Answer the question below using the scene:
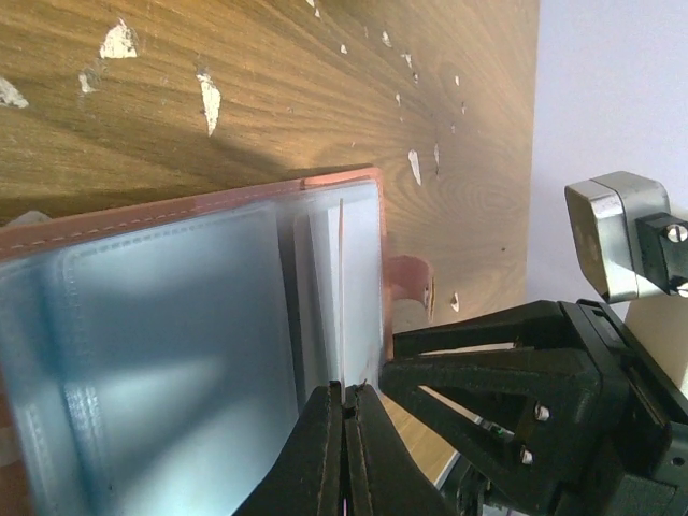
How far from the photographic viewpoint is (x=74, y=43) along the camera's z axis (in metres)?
0.078

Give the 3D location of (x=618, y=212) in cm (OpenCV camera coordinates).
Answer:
(9.3, -1.7, 14.1)

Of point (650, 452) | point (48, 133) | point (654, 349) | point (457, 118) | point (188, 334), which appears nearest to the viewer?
point (48, 133)

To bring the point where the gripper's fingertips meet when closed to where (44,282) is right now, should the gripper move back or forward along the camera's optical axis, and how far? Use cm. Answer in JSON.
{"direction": "back", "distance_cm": 2.1}

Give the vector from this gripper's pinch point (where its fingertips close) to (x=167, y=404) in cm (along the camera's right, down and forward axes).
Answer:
(-4.1, -0.1, 0.1)

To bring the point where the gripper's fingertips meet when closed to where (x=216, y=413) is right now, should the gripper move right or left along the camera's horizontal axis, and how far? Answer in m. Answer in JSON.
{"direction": "left", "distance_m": 0.034}

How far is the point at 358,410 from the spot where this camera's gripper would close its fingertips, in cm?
1.9

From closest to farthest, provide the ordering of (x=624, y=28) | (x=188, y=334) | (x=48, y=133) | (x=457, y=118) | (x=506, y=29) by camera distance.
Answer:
(x=48, y=133) < (x=188, y=334) < (x=457, y=118) < (x=506, y=29) < (x=624, y=28)

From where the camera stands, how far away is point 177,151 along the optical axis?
99 millimetres

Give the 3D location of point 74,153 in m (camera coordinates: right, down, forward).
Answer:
(-0.051, -0.021, 0.080)

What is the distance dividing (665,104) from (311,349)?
60.8 cm

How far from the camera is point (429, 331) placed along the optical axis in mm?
197

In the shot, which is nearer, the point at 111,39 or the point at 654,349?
the point at 111,39

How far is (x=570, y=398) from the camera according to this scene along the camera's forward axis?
144 mm

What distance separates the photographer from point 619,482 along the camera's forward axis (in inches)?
5.22

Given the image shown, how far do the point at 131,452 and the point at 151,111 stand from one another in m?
0.074

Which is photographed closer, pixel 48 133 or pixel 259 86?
pixel 48 133

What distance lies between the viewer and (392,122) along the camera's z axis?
0.642 ft

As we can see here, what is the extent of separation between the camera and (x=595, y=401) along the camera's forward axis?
0.142 meters

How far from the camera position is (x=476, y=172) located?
1.068ft

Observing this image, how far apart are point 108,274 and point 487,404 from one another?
6.68 inches

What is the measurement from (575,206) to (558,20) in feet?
1.818

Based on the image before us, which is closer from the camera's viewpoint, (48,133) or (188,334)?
(48,133)

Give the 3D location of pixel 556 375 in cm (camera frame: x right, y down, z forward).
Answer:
(7.4, 3.9, 14.6)

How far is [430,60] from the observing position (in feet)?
0.759

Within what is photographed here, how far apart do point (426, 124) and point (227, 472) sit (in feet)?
0.635

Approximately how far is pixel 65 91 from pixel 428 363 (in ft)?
0.489
